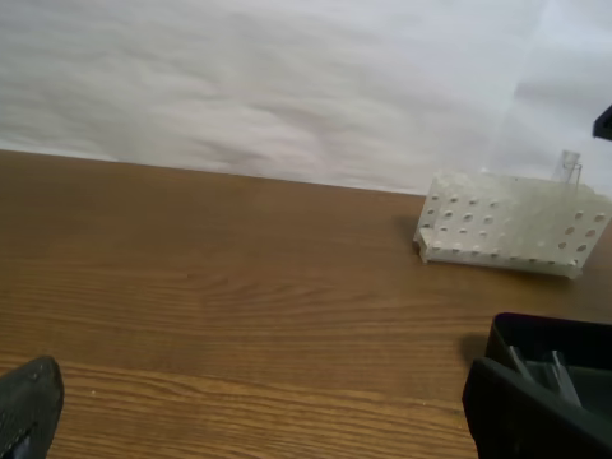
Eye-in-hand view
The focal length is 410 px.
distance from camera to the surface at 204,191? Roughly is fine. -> 57 cm, roughly.
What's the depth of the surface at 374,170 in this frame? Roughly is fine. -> It's 64 cm away.
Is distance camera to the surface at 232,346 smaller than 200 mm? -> Nope
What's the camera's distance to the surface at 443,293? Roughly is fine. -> Estimated at 44 cm.
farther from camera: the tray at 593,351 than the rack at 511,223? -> Nope
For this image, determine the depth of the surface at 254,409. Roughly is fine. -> Maybe 29 cm.
